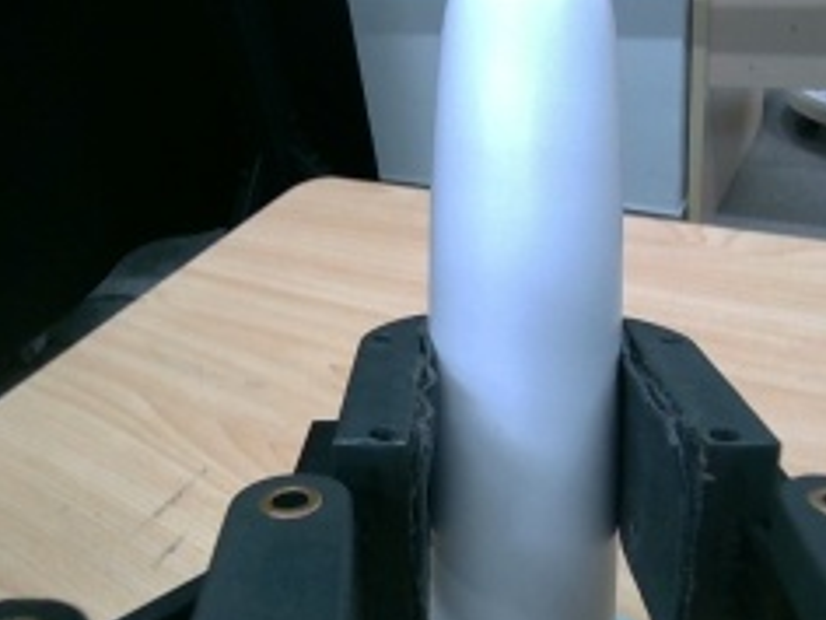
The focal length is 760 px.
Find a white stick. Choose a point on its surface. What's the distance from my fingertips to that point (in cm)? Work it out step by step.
Where the fingertips would meet: pixel (513, 376), depth ≈ 11.2 cm
White stick: pixel (523, 267), depth ≈ 8.7 cm
Forward = object depth - fingertip depth = 8.7 - 11.2 = -2.5 cm
Right of the fingertips ≈ -0.1 cm
Down from the fingertips ≈ -1.4 cm
Straight-line distance = sqrt(forward^2 + right^2 + down^2) = sqrt((-2.5)^2 + (-0.1)^2 + (-1.4)^2) = 2.9 cm
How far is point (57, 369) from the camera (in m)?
0.410
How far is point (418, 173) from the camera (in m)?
1.501
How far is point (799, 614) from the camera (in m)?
0.062
